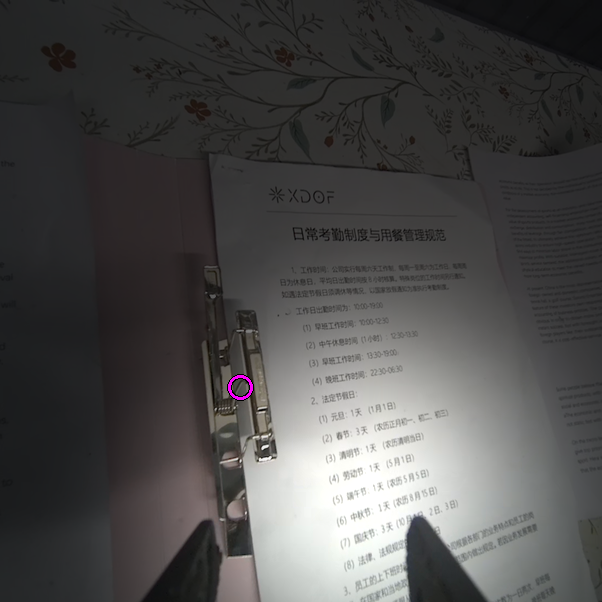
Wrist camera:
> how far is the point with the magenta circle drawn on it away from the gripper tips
0.103m
